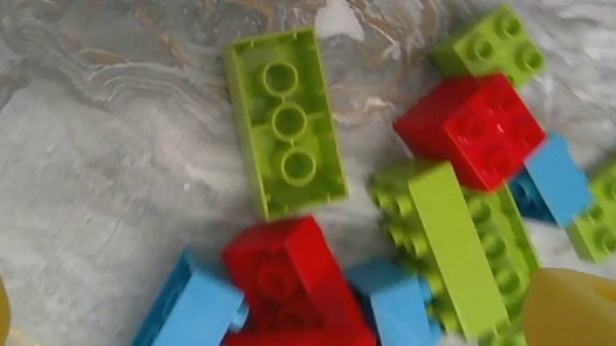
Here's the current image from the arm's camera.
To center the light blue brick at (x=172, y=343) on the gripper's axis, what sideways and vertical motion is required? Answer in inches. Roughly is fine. Move the gripper 1 in left and 3 in down.
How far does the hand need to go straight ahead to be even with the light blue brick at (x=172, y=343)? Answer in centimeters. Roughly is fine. Looks like 5 cm.
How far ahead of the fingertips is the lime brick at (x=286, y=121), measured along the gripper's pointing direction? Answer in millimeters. About 105 mm, forward only.
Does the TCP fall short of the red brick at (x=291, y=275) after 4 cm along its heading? Yes.
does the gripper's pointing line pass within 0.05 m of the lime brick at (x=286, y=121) Yes.
